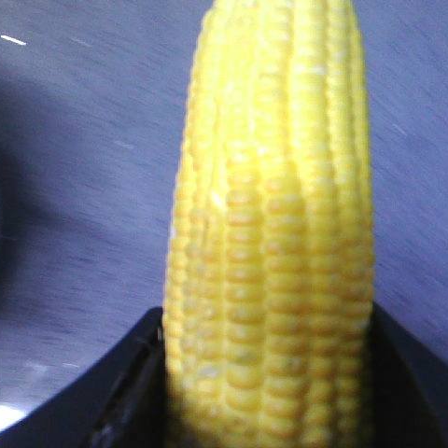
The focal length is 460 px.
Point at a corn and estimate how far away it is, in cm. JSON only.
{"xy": [268, 302], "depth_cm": 7.9}
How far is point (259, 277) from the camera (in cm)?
8.0
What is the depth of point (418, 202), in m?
0.33
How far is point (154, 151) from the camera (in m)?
0.34
